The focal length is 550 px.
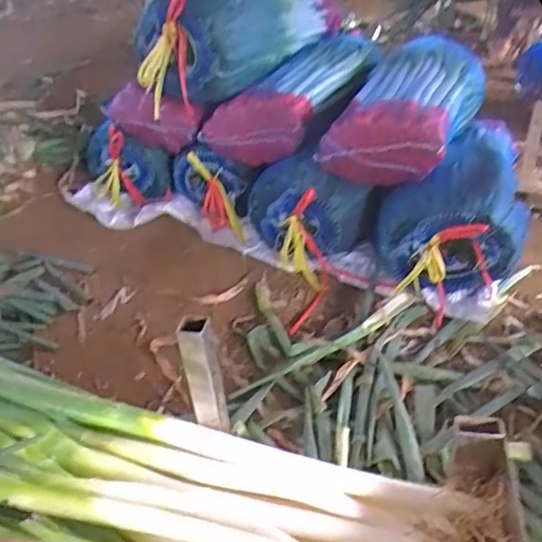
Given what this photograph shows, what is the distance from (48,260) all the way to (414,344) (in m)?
0.941

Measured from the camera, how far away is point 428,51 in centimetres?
144.9

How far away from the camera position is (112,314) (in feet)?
4.157

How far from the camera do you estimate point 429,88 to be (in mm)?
1301

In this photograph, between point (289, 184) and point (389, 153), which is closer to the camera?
point (389, 153)

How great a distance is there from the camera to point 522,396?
98.6 cm

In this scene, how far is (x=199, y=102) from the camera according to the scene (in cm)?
142.8

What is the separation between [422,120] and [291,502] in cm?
85.4

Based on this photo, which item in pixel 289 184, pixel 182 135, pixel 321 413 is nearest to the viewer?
pixel 321 413

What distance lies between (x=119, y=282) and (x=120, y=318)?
136mm

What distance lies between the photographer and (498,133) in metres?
1.559

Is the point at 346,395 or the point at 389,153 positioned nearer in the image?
the point at 346,395

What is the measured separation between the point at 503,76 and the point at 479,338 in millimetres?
1732

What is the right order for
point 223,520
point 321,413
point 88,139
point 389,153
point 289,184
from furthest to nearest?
point 88,139 → point 289,184 → point 389,153 → point 321,413 → point 223,520

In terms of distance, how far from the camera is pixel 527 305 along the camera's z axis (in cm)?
122.3

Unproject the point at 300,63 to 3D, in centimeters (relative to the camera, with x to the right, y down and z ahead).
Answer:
(7.9, -55.8, 147.2)

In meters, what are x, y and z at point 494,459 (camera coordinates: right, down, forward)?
(0.211, 0.178, 0.519)

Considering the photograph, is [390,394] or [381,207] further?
[381,207]

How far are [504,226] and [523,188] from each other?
0.153 metres

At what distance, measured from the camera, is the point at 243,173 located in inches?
58.92

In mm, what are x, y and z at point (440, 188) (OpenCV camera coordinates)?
(360, -175, 1166)

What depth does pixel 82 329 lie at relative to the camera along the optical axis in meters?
1.210

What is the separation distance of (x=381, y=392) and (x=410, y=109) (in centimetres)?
59.7
